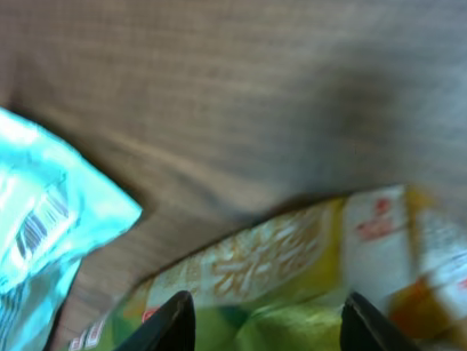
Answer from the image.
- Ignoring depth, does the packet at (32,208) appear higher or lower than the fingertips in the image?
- higher
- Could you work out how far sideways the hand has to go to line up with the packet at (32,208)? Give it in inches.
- left 3.4 in
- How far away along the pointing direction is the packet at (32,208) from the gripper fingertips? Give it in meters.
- around 0.048 m
